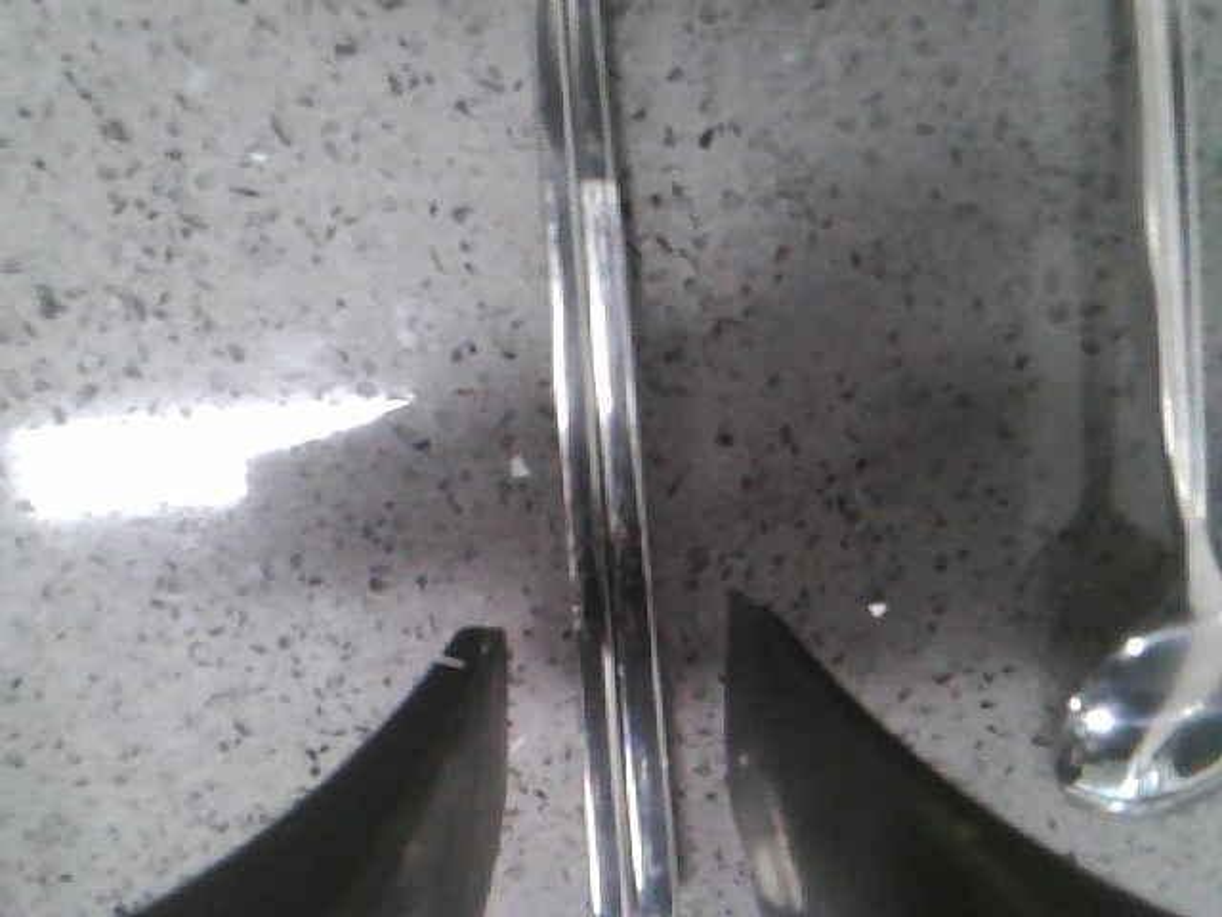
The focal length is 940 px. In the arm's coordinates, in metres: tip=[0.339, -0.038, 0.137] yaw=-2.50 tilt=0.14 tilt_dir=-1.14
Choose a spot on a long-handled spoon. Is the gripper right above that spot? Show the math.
Long-handled spoon: at (1146, 719)
Where the gripper would land: (621, 611)
Offset right in the picture ≈ 0.077 m
Offset up in the picture ≈ -0.017 m
Picture right, in the arm's axes = (cos(yaw), sin(yaw)) = (cos(-2.50), sin(-2.50)) = (-0.801, -0.598)
Picture up, in the arm's axes = (-sin(yaw), cos(yaw)) = (0.598, -0.801)
Move = offset right · picture right + offset up · picture up = 0.077 · (-0.801, -0.598) + (-0.017) · (0.598, -0.801) = (-0.072, -0.032) m
New position = tip + move = (0.339, -0.038) + (-0.072, -0.032) = (0.267, -0.070) m
Distance to move = √((-0.072)² + (-0.032)²) = 0.079 m
Lined up (within 0.02 m)? 0.079 ≥ 0.02, so no
